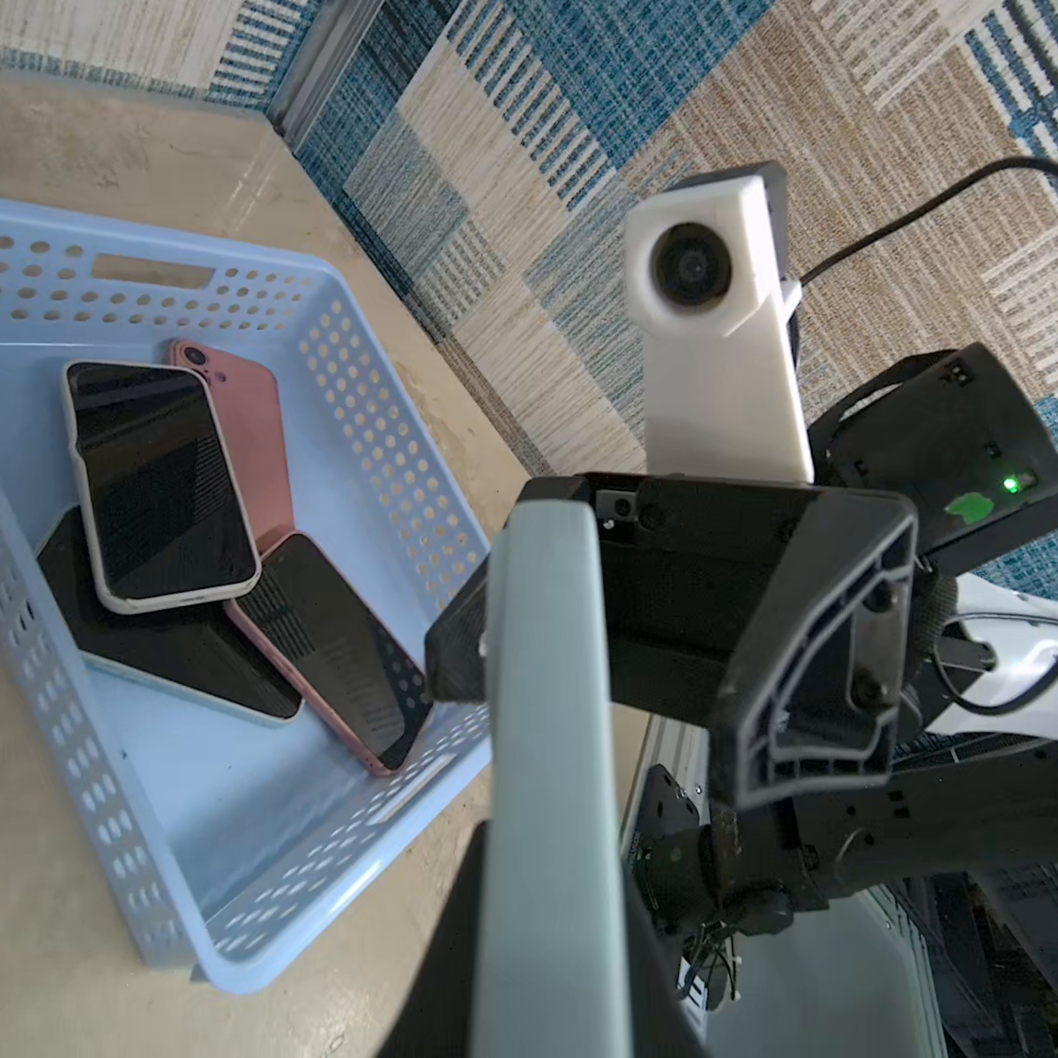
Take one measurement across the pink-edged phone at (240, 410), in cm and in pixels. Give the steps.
Real size ≈ 12.5 cm
Edges: (210, 346), (293, 520)
Size in the image = √((293 - 210)² + (520 - 346)²) = 193 px
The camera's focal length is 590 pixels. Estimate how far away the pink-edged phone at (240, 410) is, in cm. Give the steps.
Depth = focal length × real size / size in the image = 590 × 12.5 / 193 = 38.2 cm
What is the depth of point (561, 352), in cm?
64.4
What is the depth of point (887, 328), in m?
0.535
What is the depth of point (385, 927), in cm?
32.7
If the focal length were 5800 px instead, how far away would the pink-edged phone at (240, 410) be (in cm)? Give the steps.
Depth = focal length × real size / size in the image = 5800 × 12.5 / 193 = 375.6 cm
